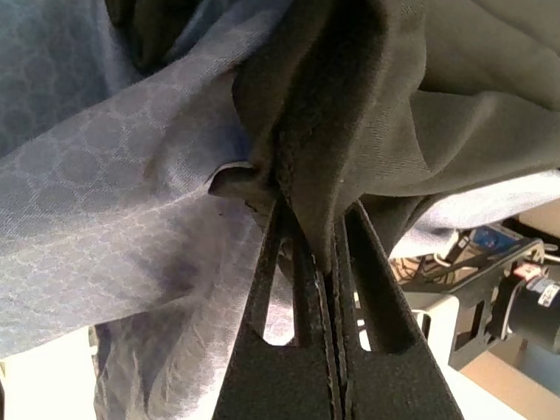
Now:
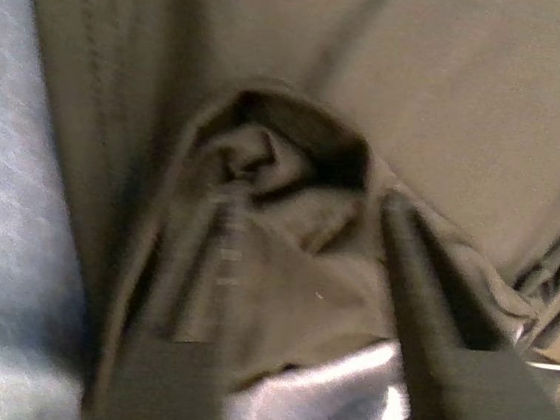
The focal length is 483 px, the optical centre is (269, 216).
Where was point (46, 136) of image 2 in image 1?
out of view
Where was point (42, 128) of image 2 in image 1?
out of view
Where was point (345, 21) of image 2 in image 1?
out of view
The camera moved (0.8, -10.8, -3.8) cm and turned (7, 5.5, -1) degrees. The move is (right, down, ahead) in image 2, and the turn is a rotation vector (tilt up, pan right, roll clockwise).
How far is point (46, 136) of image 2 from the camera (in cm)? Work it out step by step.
In image 1: out of view, so can't triangulate
Estimated depth ≈ 13.1 cm
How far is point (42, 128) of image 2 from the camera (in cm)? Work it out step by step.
In image 1: out of view, so can't triangulate
Estimated depth ≈ 13.0 cm
